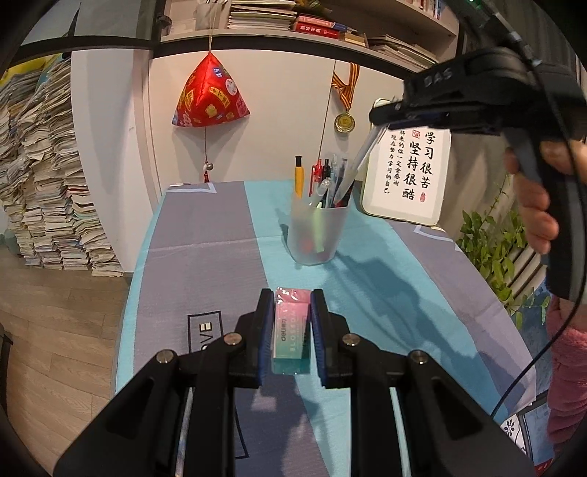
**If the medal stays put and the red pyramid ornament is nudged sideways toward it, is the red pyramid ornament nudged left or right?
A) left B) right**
B

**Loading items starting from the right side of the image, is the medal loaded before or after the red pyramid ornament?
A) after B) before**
B

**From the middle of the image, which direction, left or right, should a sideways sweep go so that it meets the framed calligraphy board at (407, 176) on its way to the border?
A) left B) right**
B

